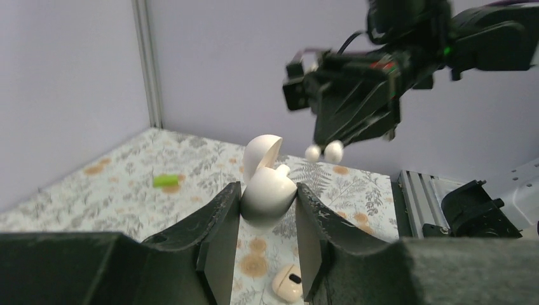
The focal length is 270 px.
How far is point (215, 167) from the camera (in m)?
0.674
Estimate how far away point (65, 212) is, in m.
0.504
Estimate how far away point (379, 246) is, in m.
0.066
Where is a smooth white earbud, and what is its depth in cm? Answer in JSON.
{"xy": [334, 152], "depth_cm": 20.5}
